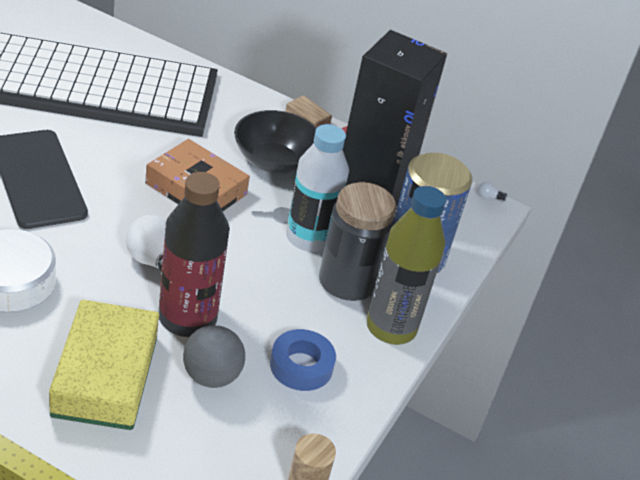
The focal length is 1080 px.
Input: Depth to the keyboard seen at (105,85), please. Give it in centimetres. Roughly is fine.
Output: 128 cm.
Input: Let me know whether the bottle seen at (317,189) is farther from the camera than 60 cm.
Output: Yep.
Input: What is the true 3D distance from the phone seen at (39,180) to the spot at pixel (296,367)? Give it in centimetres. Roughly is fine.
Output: 36 cm.
